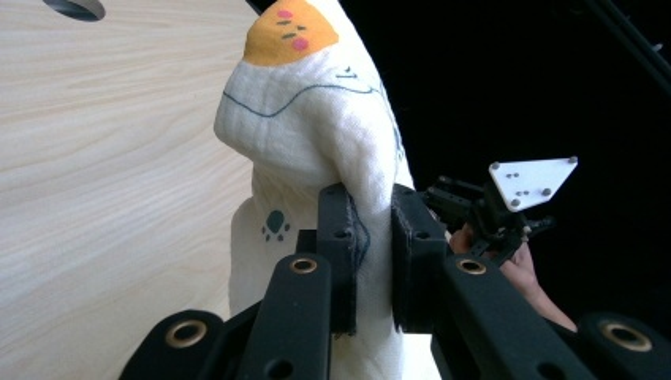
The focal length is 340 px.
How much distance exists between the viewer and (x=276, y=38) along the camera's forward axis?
10.3 cm

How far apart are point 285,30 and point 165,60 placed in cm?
30.5

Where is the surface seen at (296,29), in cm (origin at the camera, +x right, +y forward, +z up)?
(-1.2, 10.5, 4.9)

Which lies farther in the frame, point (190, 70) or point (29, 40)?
point (190, 70)

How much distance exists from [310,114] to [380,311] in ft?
0.185

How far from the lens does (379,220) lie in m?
0.090

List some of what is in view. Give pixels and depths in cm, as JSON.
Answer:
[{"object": "cloth", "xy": [307, 149], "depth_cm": 10.1}]

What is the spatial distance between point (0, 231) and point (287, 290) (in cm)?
23.0

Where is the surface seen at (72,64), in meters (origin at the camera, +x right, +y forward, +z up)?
(-0.219, 0.283, 0.105)

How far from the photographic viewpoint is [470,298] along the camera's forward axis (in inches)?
2.42

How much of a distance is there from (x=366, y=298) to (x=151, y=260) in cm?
20.5

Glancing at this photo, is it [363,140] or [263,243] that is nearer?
[363,140]

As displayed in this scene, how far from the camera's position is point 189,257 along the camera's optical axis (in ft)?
0.842

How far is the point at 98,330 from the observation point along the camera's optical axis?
0.201 metres

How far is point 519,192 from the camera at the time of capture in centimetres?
31.8

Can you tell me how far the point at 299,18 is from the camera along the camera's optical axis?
0.356 ft

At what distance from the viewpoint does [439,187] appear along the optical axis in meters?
0.401

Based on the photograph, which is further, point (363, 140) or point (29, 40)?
point (29, 40)
